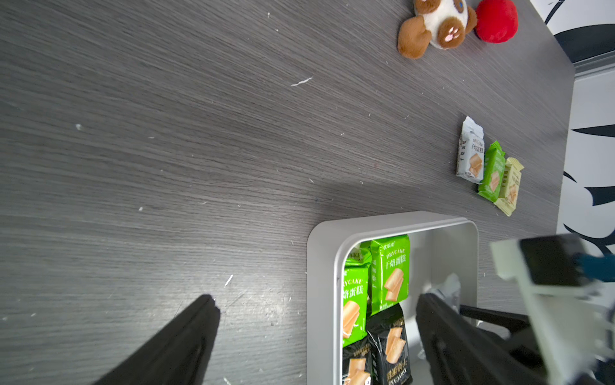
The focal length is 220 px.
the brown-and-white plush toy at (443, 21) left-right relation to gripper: right
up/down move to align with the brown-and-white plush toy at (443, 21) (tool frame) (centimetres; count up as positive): 13
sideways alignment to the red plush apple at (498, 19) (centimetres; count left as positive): -27
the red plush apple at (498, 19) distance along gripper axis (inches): 12
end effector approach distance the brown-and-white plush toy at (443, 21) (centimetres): 23
